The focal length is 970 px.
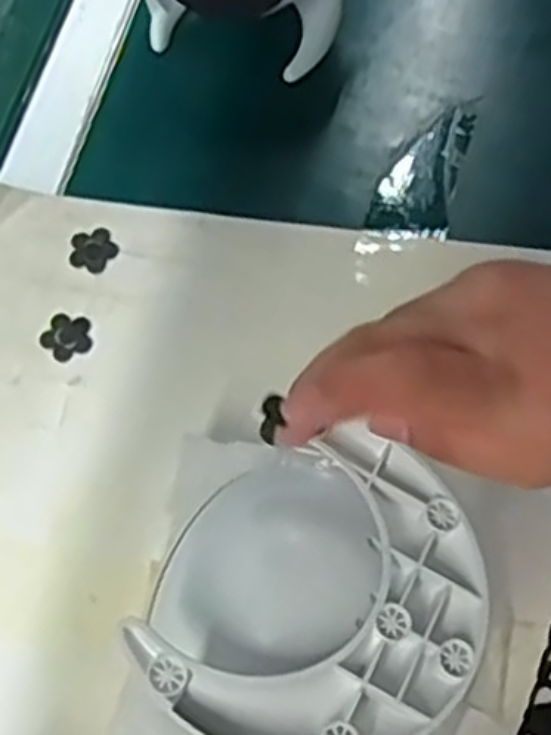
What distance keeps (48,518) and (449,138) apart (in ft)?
0.97

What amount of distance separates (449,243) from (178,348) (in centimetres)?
15.2

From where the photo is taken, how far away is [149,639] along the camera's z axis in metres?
0.31

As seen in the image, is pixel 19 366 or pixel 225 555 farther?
pixel 19 366

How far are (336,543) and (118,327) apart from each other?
215 millimetres

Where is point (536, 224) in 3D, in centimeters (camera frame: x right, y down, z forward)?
(13.9, -7.6, 50.9)

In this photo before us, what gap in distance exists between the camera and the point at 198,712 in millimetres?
307

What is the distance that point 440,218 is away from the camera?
513mm

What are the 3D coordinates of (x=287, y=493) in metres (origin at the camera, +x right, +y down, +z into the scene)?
(0.004, 0.046, 0.357)

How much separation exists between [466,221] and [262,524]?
0.23 meters

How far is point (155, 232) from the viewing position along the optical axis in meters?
0.53

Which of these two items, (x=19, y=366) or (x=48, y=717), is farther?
(x=19, y=366)

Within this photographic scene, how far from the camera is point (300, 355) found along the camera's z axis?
50.4 centimetres

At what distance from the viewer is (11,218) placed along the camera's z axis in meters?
0.55

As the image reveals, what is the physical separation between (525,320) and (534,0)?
1.199 feet

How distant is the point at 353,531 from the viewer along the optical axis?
0.35m

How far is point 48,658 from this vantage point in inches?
17.58

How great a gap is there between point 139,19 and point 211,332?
214mm

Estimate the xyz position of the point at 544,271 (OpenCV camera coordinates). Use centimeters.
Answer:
(8.8, -3.2, 31.6)

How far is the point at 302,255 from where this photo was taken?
52.2 centimetres

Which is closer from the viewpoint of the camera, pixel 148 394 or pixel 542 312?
pixel 542 312

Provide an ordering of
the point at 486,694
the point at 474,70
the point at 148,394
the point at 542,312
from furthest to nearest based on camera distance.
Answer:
the point at 474,70
the point at 148,394
the point at 486,694
the point at 542,312

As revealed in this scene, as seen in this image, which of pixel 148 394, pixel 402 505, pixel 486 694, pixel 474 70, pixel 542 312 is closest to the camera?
pixel 542 312
